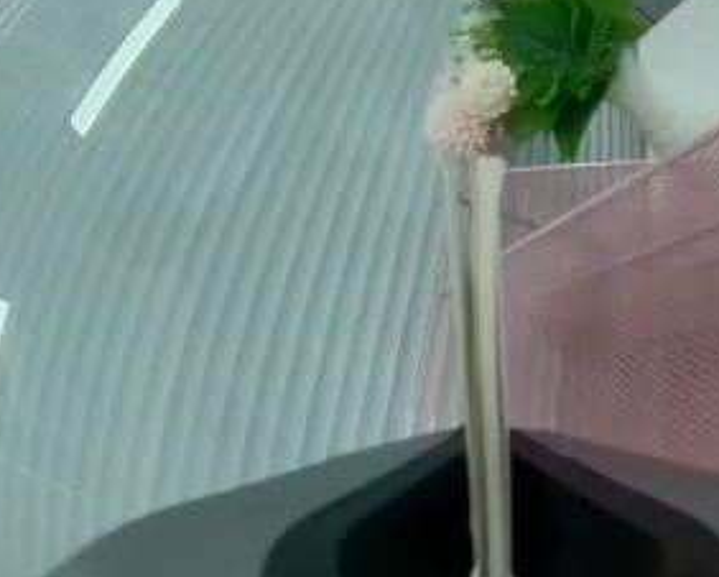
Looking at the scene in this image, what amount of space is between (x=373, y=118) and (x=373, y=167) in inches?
2.27

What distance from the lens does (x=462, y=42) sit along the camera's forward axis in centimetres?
28.0

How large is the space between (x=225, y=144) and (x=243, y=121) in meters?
0.030

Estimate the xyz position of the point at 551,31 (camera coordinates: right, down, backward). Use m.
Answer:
(0.142, -0.208, -0.240)

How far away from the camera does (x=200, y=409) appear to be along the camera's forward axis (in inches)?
12.62

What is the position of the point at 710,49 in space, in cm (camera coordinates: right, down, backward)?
(45.1, -32.8, -31.3)

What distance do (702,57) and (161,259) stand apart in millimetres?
690

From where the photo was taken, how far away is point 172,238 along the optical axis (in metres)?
0.343

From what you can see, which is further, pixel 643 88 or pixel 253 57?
pixel 253 57

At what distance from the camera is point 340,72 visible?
0.392m

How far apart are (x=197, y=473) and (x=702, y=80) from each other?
713 millimetres

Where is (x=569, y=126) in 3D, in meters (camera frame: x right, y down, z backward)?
(0.152, -0.123, -0.241)

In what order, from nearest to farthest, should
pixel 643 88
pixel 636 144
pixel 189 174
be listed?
pixel 643 88 → pixel 189 174 → pixel 636 144

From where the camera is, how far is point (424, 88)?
1.312 ft

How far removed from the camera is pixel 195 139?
361 millimetres

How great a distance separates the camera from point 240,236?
350 mm

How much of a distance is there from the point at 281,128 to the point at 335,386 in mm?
246

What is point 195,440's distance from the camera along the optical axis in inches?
12.42

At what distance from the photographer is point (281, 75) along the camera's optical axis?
383mm

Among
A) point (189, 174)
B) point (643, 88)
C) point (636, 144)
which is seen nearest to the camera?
point (643, 88)

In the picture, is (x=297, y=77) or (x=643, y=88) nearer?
(x=643, y=88)
